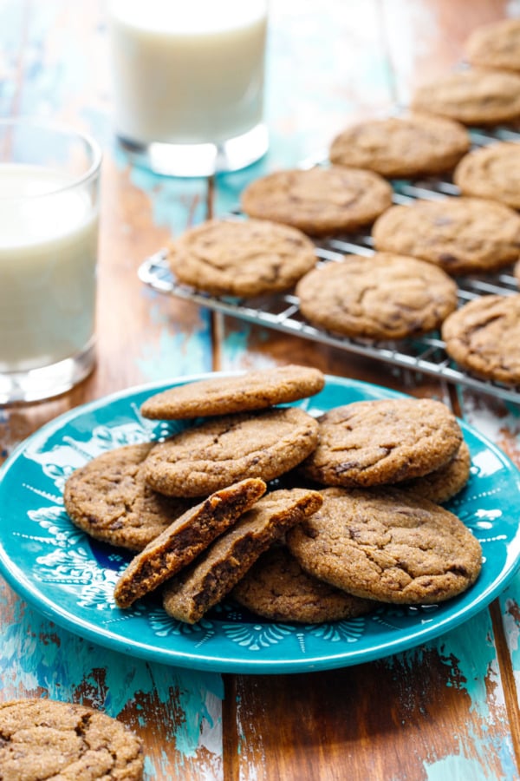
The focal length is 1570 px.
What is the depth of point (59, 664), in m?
0.63
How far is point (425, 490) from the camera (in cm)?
68.1
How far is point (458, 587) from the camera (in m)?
0.62
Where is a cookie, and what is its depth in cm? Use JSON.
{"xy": [387, 546], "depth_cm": 63.3}
